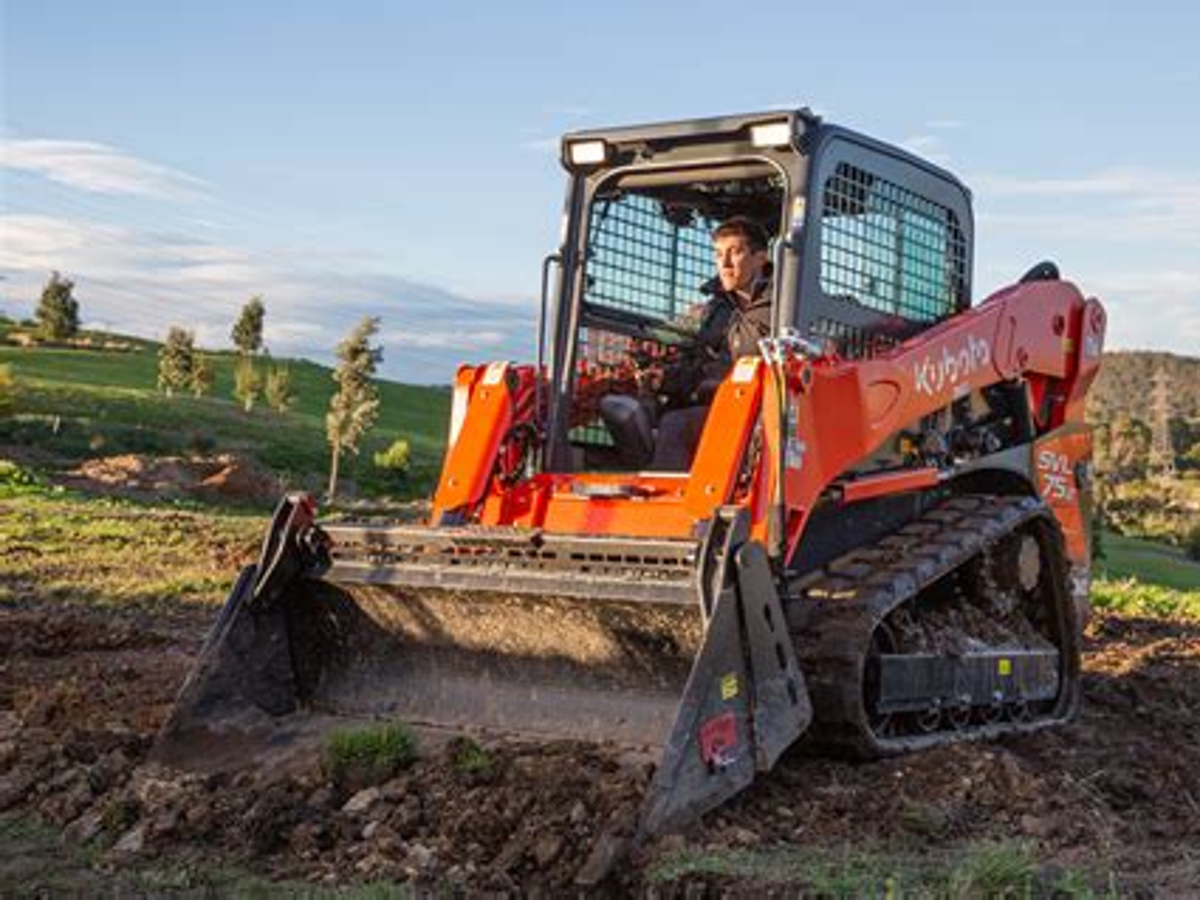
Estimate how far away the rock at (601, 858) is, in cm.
560.2
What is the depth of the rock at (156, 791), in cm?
668.9
